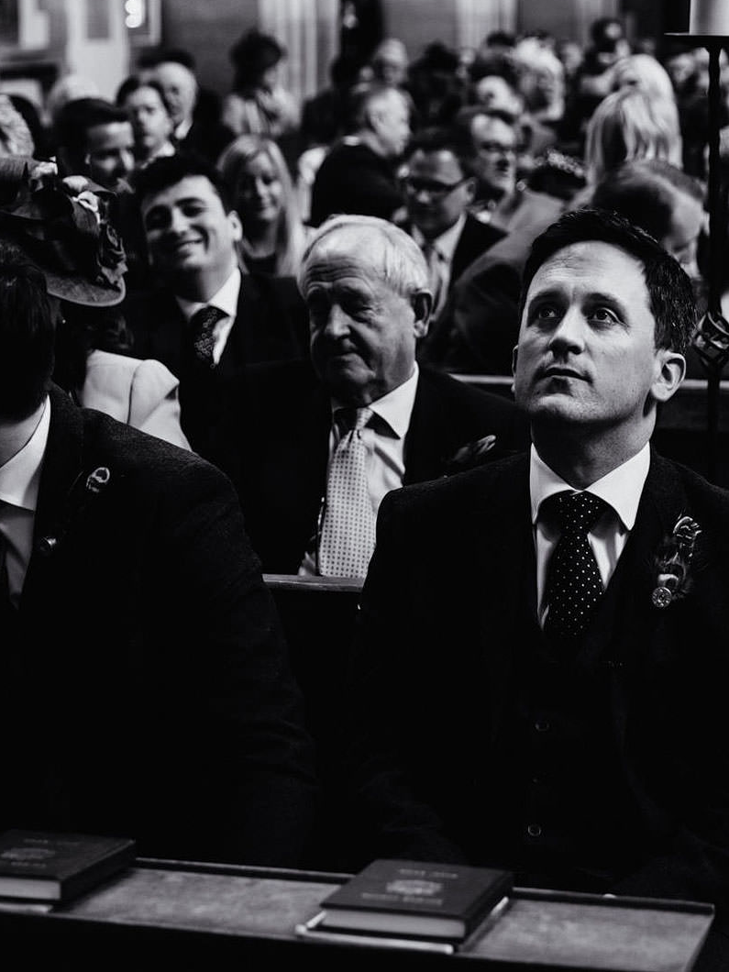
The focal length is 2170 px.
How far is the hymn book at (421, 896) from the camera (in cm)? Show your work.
Edge pixels: (307, 927), (510, 878)
True size ≈ 21.9 cm
Size in pixels = sqrt((510 - 307)^2 + (927 - 878)^2) = 209 px
Distance from the camera = focal length * true size / size in pixels = 2170 * 21.9 / 209 = 227.4 cm
